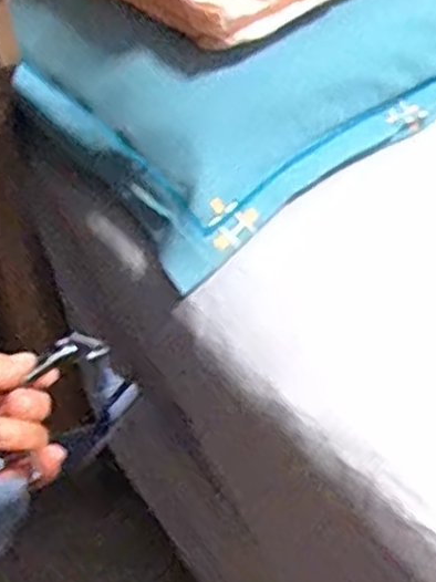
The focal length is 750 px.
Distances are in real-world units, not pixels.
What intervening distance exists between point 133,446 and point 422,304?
10.73 inches

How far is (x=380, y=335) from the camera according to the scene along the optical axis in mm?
436

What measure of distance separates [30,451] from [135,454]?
24.8 cm

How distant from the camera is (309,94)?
536 millimetres

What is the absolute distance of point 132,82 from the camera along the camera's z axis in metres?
0.515

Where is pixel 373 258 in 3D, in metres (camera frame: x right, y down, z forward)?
(0.098, -0.021, 0.473)

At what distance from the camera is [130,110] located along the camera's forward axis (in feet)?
1.674

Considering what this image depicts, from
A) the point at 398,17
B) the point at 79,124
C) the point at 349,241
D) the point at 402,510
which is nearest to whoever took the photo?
the point at 402,510

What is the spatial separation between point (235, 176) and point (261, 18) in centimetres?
10.8

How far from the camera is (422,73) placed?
1.968 ft

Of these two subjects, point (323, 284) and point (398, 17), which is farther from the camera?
point (398, 17)

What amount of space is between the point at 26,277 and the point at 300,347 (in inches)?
16.60

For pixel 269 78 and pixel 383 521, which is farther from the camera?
pixel 269 78

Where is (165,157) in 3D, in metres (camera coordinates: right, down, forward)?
(-0.034, -0.087, 0.484)

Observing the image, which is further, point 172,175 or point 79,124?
point 79,124

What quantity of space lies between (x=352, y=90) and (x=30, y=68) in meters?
0.240

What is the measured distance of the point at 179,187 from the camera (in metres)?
0.474

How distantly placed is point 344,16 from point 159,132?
0.629ft

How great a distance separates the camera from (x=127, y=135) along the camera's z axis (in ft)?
1.666

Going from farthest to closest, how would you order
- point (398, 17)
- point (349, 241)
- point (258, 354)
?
1. point (398, 17)
2. point (349, 241)
3. point (258, 354)

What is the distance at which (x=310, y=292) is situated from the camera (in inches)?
18.04

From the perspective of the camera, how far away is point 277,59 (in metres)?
0.525

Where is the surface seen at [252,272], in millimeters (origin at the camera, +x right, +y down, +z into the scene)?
(22, -12, 471)
